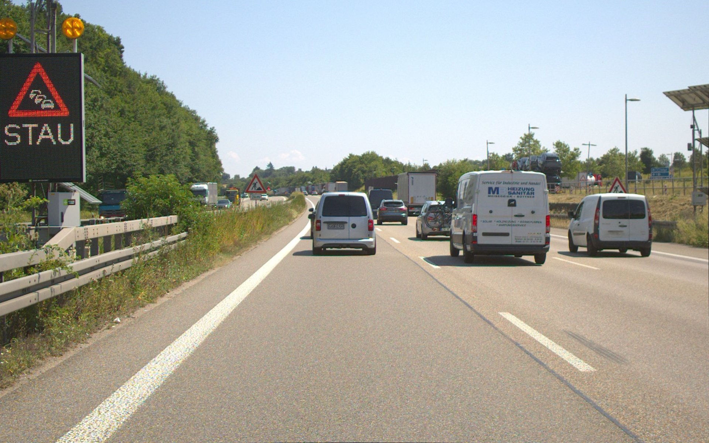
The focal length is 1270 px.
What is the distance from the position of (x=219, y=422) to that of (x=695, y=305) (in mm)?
12364

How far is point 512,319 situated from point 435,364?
4999mm

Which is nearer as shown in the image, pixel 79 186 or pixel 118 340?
pixel 118 340

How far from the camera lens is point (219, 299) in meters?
20.2

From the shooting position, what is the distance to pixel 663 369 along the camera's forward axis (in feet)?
39.2

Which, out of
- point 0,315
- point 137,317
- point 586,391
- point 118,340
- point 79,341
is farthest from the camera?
point 137,317

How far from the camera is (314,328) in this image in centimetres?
1558

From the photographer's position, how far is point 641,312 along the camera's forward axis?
18.2 m

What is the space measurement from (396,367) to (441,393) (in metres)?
1.69

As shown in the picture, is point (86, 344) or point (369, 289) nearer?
point (86, 344)

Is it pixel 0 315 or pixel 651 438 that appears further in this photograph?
pixel 0 315

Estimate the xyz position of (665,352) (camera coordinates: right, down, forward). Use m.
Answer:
(3.30, 1.42, 13.30)

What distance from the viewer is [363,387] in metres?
10.7

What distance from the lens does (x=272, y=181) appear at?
217ft

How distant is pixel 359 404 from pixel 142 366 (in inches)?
118

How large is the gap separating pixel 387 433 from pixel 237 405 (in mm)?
1639

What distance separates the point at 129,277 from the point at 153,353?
6.29 meters

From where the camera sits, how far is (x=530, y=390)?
10.6m

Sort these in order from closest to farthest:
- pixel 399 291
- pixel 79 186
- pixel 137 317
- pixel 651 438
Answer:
pixel 651 438 < pixel 137 317 < pixel 79 186 < pixel 399 291

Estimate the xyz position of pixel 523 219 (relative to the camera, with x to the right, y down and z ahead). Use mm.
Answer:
(3997, 56, 29443)

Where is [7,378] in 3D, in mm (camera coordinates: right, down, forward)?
(-2860, 1331, 10501)

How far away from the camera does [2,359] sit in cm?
1093

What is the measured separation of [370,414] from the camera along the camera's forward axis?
938 centimetres
